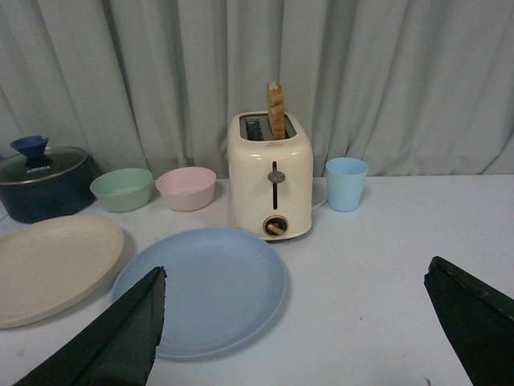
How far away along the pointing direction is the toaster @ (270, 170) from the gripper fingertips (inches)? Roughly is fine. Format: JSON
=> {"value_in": 13}
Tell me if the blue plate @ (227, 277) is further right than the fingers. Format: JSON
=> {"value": false}
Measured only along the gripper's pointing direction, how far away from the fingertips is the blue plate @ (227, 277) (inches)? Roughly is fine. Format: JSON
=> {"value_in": 10}
